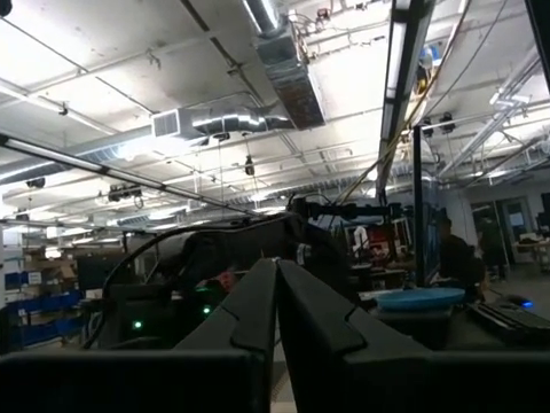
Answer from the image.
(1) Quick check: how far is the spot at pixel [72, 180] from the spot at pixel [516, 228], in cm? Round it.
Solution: 656 centimeters.
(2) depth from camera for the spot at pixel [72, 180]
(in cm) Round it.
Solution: 555 centimeters.
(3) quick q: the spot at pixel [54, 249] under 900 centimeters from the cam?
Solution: Yes.
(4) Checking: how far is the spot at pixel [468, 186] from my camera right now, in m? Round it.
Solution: 5.74 meters.
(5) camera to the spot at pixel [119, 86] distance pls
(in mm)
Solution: 3696 millimeters.
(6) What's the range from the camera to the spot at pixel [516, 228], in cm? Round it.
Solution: 546 centimeters.
